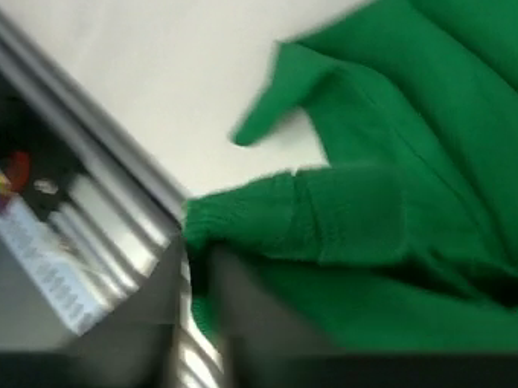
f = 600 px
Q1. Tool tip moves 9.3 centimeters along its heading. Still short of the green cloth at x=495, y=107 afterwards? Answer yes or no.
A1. yes

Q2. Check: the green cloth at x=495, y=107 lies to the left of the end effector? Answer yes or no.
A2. no

